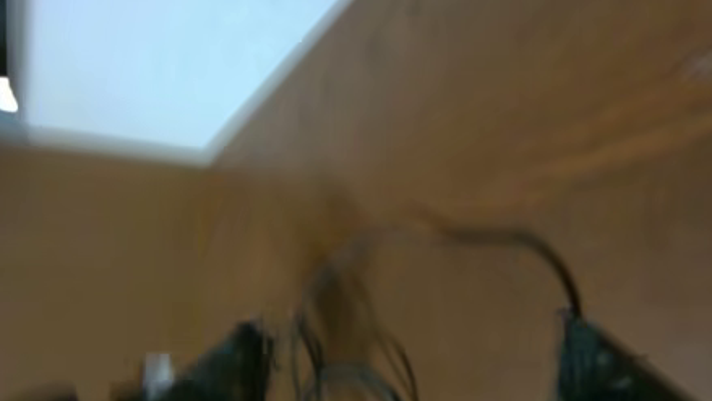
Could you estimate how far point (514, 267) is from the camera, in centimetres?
40.0 centimetres
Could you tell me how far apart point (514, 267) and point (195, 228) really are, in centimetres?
93.2 centimetres
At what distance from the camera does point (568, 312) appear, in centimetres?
35.4 centimetres
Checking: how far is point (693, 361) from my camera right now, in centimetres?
28.0 centimetres
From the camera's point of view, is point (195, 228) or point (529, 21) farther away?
Point (195, 228)
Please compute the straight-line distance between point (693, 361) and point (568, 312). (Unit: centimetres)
8.6 centimetres
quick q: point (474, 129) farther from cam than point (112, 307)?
No
